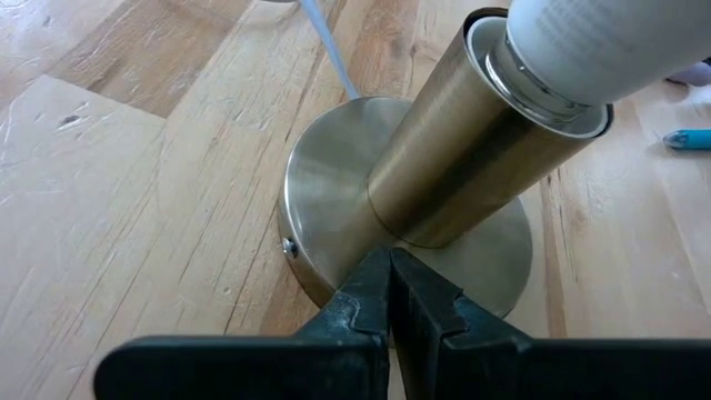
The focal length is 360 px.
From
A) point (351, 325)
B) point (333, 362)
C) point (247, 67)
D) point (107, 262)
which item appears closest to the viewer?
point (333, 362)

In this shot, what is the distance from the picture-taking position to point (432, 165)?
0.311 ft

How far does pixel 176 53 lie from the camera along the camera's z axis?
151 mm

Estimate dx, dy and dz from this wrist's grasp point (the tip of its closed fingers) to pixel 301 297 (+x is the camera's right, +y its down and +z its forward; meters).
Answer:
(-0.029, 0.012, 0.010)

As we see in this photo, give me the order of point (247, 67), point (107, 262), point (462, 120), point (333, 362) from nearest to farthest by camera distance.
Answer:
1. point (333, 362)
2. point (462, 120)
3. point (107, 262)
4. point (247, 67)

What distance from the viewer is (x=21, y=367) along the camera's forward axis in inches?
3.51

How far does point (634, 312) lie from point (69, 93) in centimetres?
25.1

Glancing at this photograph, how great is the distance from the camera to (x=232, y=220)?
12.4cm

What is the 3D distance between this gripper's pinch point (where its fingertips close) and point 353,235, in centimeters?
1.6

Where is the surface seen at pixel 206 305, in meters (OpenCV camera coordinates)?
(-0.046, 0.031, 0.109)

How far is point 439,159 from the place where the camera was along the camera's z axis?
93 mm

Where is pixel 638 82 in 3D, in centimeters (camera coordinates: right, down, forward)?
(5.2, -2.2, 6.6)

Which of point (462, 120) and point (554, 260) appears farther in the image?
point (554, 260)

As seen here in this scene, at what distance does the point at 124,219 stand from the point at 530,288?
0.155 m

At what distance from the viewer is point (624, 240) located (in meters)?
0.187

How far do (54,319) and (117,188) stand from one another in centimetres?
4.2

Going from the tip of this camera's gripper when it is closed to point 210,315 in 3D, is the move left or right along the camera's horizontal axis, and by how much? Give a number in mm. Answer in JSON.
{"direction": "left", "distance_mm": 55}

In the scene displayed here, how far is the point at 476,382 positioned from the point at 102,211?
0.118 meters

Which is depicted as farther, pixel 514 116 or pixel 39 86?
pixel 39 86

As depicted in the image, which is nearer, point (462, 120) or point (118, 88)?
point (462, 120)

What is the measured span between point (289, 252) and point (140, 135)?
70 mm

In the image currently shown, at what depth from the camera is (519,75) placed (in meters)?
0.075

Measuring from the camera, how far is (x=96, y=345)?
9.6 cm

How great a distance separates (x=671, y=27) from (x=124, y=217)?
14.0cm

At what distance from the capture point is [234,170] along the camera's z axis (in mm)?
134

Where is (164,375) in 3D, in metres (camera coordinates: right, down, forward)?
(-0.019, 0.017, 0.034)

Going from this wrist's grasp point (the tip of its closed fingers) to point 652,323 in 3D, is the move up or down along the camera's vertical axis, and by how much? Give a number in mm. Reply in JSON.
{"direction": "down", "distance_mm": 37}
